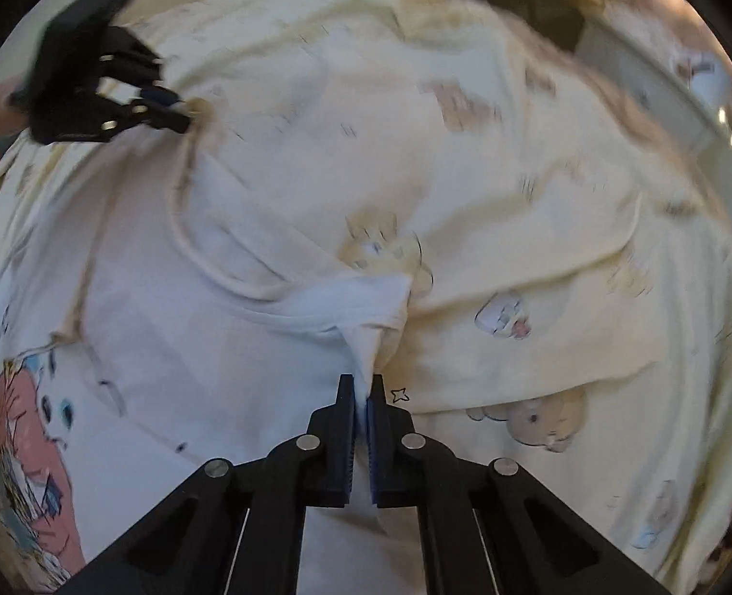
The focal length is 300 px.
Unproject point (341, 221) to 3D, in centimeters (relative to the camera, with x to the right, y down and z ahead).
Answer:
(-1.3, -4.0, 15.4)

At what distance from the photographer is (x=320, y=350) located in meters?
0.138

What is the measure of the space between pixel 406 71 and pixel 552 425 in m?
0.267

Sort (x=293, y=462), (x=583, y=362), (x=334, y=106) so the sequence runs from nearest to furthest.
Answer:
1. (x=293, y=462)
2. (x=583, y=362)
3. (x=334, y=106)

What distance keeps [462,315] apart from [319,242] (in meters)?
0.080

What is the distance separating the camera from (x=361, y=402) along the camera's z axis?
0.343ft

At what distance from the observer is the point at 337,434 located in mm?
82

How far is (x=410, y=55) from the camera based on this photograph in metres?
0.195

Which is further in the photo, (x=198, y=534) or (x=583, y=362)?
(x=583, y=362)

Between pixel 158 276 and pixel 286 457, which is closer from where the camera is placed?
pixel 286 457

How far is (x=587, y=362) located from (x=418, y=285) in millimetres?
101

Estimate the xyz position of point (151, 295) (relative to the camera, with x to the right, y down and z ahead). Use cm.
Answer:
(-13.4, -0.2, 15.1)

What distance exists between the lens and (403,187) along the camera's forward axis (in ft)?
0.519

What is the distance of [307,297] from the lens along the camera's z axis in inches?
5.38

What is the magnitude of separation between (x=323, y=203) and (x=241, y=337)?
0.084 meters

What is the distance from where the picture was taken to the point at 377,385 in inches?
4.27

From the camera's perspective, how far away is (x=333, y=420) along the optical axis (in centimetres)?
8.9

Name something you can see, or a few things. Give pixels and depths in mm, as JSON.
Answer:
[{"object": "T-shirt", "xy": [166, 368], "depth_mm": 140}]
